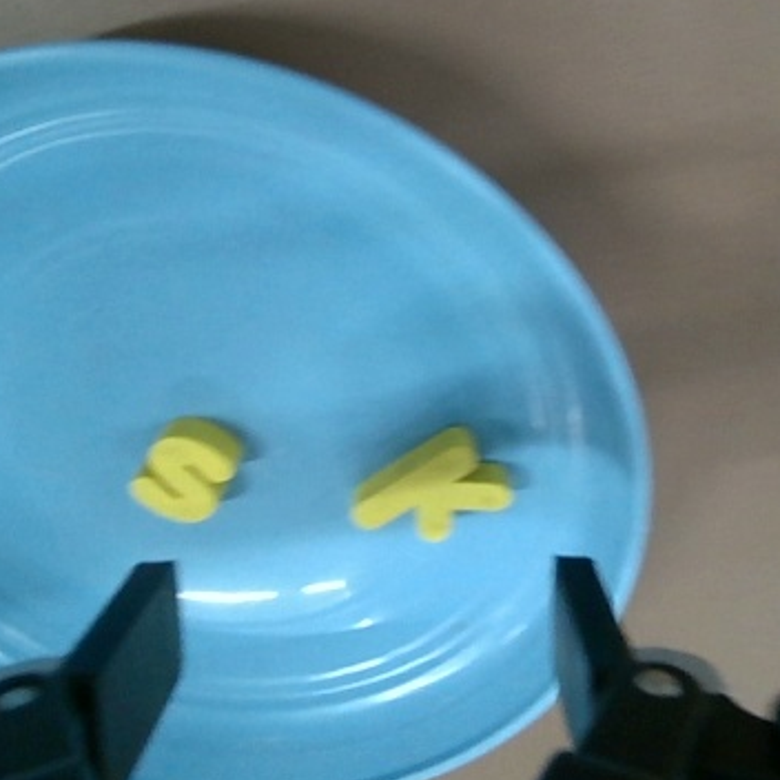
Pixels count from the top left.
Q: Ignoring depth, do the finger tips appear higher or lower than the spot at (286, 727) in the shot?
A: In the shot, the finger tips appear higher than the spot at (286, 727).
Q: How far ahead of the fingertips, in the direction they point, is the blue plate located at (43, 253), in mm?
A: The gripper's remaining advance to be level with the blue plate located at (43, 253) is 18 mm.
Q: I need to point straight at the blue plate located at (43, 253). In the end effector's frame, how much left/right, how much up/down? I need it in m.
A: To center the blue plate located at (43, 253) on the tool axis, the gripper moves 0.068 m to the left and 0.064 m up.
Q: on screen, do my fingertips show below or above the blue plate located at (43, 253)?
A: In the image, the fingertips are below the blue plate located at (43, 253).
